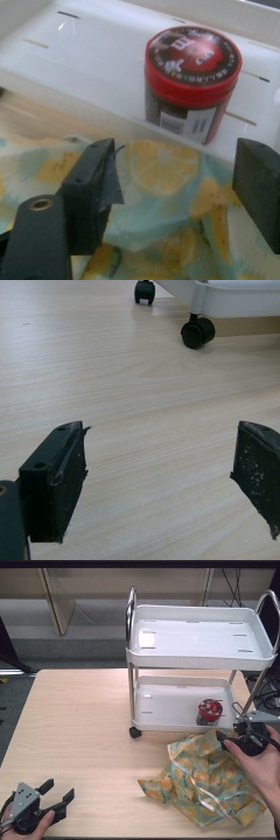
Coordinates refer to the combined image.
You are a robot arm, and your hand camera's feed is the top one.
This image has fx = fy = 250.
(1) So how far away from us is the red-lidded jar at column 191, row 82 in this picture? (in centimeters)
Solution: Maybe 15.3 cm.
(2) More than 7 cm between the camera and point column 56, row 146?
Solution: yes
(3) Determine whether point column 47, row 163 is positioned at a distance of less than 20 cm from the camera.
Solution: yes
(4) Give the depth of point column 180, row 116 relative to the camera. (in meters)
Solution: Point column 180, row 116 sits about 0.173 m away.
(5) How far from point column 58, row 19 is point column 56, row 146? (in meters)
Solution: 0.236 m or so.
